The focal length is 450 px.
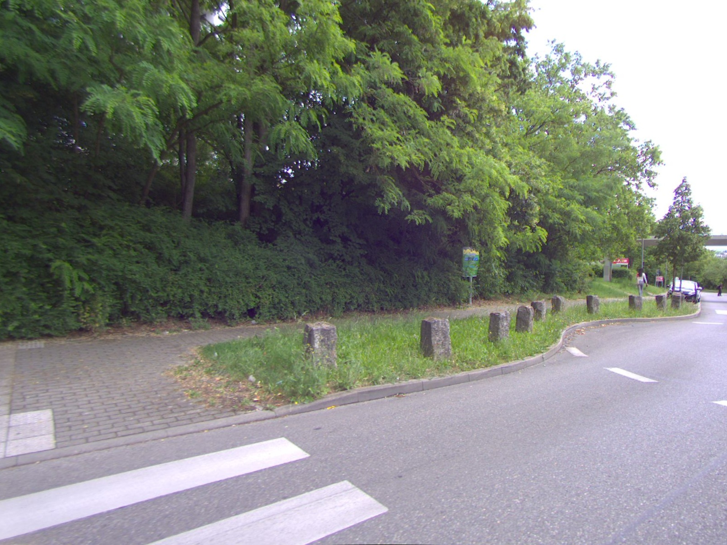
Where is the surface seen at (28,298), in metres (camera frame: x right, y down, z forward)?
(-5.01, 0.38, 7.01)

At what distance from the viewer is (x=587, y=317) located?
42.5ft

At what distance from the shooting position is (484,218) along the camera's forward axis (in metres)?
9.98

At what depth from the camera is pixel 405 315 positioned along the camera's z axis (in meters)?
9.83

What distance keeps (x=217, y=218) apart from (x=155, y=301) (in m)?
4.71

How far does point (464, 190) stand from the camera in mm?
9046

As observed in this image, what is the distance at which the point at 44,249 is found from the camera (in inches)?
282

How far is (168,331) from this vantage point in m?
7.97

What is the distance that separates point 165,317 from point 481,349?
572 centimetres

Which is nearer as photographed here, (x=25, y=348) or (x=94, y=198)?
(x=25, y=348)

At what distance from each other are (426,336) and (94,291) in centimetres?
531

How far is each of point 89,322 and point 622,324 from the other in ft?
42.3

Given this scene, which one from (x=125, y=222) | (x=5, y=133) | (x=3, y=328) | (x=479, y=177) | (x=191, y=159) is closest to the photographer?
(x=5, y=133)

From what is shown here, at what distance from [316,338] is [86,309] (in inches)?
168

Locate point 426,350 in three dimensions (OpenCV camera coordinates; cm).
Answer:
(95, 113, 663)

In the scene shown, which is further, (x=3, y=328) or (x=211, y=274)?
(x=211, y=274)

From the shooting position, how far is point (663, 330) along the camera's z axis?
1131 cm

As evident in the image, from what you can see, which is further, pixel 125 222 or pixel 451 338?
pixel 125 222

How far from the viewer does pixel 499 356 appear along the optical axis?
6.98 meters

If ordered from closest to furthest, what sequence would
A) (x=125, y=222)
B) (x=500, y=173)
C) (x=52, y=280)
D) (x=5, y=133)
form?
(x=5, y=133)
(x=52, y=280)
(x=125, y=222)
(x=500, y=173)

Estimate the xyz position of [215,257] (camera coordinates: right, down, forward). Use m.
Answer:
(-2.88, -0.29, 8.92)

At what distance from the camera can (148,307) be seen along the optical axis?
8.29 meters

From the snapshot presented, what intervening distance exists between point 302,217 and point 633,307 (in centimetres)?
1155
